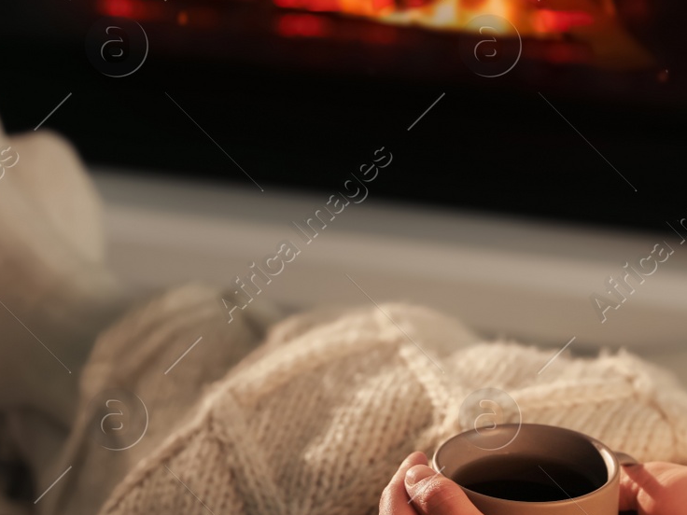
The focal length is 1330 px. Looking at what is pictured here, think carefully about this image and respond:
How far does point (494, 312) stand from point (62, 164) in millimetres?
514

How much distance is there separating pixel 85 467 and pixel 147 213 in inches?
24.7

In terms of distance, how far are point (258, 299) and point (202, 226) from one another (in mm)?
219

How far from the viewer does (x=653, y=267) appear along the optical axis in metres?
1.41

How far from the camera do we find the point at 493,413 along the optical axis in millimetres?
685

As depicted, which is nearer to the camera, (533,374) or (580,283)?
(533,374)

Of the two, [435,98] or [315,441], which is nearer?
[315,441]

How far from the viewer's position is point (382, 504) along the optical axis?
23.1 inches

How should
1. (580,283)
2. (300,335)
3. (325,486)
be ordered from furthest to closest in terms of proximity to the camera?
(580,283), (300,335), (325,486)

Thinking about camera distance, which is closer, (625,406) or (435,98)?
(625,406)

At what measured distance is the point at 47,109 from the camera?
160 centimetres

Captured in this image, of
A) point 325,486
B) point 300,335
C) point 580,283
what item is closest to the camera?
point 325,486

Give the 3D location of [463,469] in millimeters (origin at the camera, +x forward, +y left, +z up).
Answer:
(595, -53, -95)

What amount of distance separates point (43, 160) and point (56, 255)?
10 centimetres

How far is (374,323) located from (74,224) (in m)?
0.43

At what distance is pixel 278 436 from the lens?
27.8 inches

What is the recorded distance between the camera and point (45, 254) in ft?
3.43

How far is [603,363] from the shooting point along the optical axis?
732mm

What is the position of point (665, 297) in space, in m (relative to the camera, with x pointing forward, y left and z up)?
(1.37, -0.33, -0.04)

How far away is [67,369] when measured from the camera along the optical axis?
102 centimetres

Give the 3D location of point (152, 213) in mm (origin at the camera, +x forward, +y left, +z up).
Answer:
(1515, 219, 51)

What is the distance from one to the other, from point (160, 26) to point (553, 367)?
0.95 metres

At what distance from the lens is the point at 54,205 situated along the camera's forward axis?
110 centimetres
